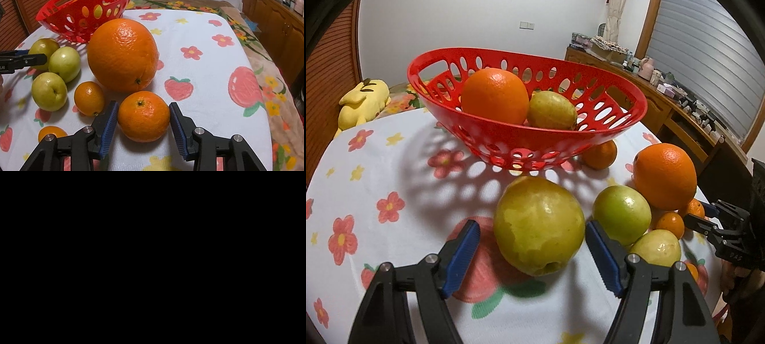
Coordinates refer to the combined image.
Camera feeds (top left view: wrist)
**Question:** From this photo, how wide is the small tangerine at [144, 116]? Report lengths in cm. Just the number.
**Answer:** 4.3

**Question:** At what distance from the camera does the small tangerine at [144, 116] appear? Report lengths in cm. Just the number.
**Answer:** 9.7

